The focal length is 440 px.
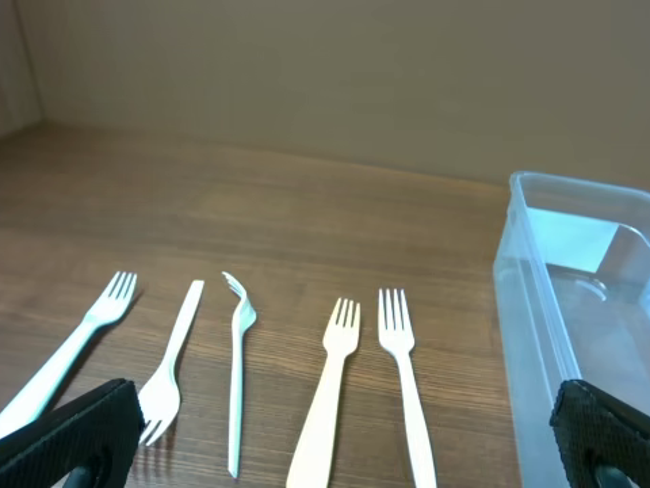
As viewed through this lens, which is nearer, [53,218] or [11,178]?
[53,218]

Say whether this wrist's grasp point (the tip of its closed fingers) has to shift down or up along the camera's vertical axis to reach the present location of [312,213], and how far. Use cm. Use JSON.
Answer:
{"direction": "up", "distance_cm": 6.8}

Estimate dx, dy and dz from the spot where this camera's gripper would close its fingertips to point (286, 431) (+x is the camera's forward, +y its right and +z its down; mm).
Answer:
(176, -28, 81)

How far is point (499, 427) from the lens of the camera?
28.1 centimetres

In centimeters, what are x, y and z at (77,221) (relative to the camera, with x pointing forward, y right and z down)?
(44.8, -24.3, -2.2)

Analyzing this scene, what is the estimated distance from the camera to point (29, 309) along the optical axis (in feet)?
1.12

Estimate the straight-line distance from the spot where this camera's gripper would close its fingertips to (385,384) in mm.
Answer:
223

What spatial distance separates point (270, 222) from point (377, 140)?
0.21 meters

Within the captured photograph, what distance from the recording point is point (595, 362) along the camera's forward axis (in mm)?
329

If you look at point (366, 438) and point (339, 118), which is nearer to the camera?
point (366, 438)

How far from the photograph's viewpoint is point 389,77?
54.6 centimetres

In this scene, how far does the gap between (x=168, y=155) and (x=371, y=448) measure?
467mm

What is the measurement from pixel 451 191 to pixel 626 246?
0.22 m

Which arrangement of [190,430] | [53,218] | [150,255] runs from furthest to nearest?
[53,218] → [150,255] → [190,430]

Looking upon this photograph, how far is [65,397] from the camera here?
0.28 meters

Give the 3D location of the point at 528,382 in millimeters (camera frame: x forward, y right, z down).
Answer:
(274, 131, 89)

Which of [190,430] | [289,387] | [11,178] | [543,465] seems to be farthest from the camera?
[11,178]

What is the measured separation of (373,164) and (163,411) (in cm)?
43.6

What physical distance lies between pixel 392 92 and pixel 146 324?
399 millimetres

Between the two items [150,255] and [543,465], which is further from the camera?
[150,255]

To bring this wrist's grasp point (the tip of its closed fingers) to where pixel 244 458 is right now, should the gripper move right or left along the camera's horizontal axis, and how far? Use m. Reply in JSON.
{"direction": "left", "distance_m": 0.051}

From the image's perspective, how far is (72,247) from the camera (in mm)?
411

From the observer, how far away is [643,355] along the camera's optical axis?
33.8 cm

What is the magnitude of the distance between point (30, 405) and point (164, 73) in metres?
0.46

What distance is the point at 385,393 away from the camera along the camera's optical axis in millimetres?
298

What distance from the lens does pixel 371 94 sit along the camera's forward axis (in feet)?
1.84

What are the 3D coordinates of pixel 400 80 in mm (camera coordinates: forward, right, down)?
(545, 95, -204)
